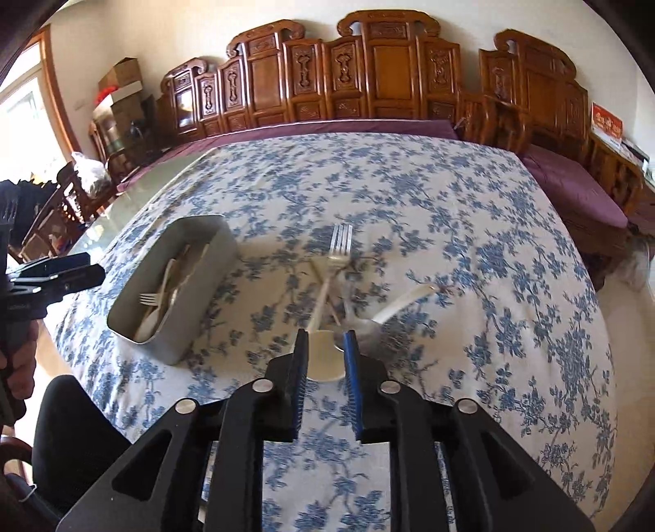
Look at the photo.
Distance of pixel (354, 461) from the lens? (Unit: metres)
approximately 0.16 metres
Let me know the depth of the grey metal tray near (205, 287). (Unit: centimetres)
approximately 28 centimetres
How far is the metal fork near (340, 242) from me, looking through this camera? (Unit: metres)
approximately 0.33 metres
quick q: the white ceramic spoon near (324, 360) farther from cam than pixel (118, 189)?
no
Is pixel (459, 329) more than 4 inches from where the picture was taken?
yes
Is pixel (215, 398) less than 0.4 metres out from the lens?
yes
